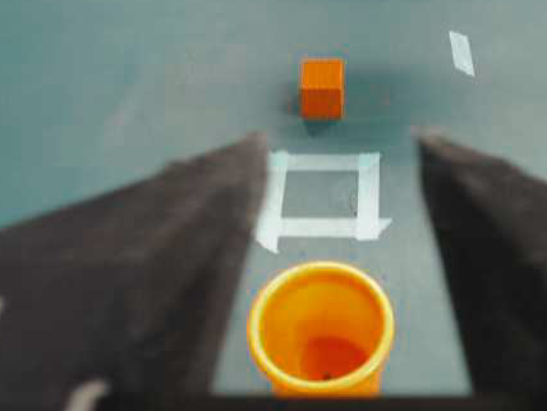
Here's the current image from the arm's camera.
The cube at <322, 87> or the cup at <320, 346>: which one is nearer the camera? Answer in JSON. -> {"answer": "cup"}
Quick check: width of the cube at <322, 87> (mm)? Answer in JSON. -> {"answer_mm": 25}
Depth to the tape square at <320, 199>, please. Answer in mm. Answer in JSON. -> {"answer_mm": 449}
What would the cube at <322, 87> measure tip to tip (mm)? Answer in JSON. -> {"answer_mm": 37}
